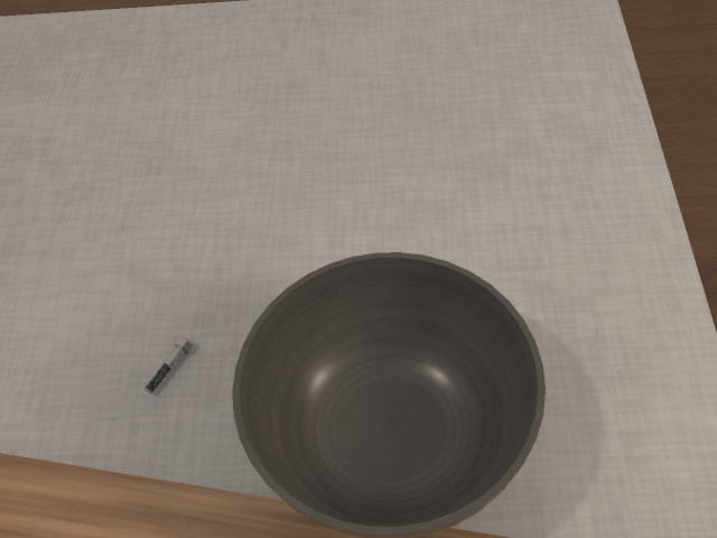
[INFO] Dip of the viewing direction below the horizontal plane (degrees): 55°
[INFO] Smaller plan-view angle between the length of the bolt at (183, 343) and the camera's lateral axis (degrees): 60°
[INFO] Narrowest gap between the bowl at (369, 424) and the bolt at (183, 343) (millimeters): 60 mm
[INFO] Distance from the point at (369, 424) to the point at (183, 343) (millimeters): 104 mm
